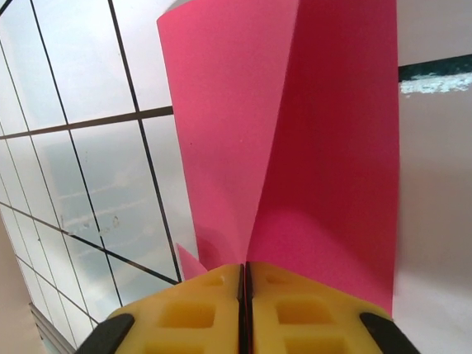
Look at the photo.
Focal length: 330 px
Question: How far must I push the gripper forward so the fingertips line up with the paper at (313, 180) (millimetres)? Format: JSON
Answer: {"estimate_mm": 23}

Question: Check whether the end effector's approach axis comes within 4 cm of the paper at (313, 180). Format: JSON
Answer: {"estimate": true}

